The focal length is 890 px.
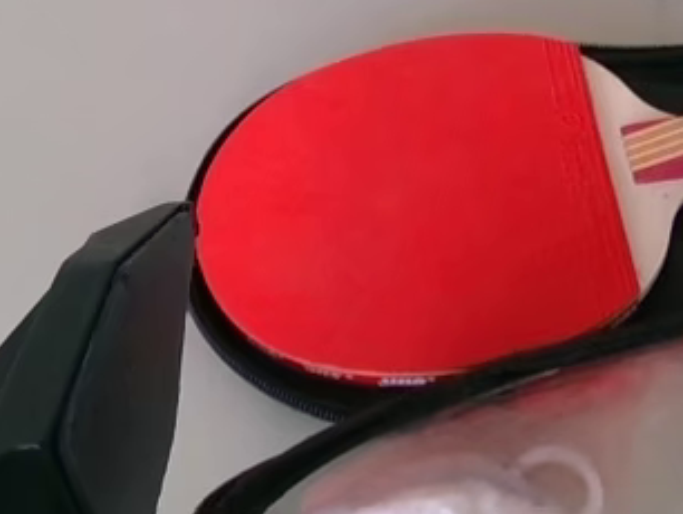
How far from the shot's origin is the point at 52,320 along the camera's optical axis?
9.2 centimetres

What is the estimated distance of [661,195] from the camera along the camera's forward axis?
11.39 inches

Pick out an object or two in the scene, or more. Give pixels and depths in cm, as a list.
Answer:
- ping-pong paddle (418, 202): 30.4 cm

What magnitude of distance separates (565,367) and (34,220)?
0.215 m

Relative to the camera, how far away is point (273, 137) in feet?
1.101

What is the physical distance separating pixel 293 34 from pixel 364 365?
0.202 m

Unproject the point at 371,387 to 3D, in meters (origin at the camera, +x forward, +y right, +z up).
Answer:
(0.268, 0.009, -0.039)

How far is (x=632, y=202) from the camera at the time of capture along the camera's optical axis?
29.0 centimetres

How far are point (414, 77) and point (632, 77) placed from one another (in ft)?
0.287

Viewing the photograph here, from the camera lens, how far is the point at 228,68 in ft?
1.316

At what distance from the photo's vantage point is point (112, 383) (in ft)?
0.304

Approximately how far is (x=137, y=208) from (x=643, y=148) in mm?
193

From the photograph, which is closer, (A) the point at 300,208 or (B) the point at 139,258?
(B) the point at 139,258

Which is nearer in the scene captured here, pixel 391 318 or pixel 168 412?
pixel 168 412

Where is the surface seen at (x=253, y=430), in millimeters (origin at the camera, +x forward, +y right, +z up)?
(281, -27, -54)

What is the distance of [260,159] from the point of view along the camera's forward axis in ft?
1.079

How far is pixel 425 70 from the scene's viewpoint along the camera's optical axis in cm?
34.7
